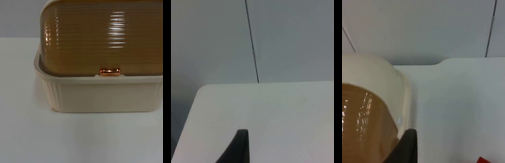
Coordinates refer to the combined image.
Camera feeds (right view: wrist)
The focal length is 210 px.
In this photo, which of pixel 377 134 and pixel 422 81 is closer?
pixel 377 134

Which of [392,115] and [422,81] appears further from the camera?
[422,81]

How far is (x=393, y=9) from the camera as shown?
0.526 m

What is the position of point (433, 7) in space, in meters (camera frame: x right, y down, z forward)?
(0.025, -0.180, 0.511)

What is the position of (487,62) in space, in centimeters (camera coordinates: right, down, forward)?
(19.0, -5.5, 61.8)

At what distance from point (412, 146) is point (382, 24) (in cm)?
51.8

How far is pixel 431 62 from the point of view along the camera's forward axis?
0.671 meters

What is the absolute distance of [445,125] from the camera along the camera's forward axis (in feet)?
1.649

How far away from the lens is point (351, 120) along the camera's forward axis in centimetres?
29.5

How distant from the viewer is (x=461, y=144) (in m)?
0.468

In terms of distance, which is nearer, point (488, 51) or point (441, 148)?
point (441, 148)

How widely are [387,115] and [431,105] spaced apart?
0.235 m

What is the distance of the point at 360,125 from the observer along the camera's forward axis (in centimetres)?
29.8

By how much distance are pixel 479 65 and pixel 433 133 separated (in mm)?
257

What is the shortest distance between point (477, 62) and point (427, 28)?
0.185 m

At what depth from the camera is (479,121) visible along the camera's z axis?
0.500 metres

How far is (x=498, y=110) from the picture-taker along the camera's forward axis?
0.514m
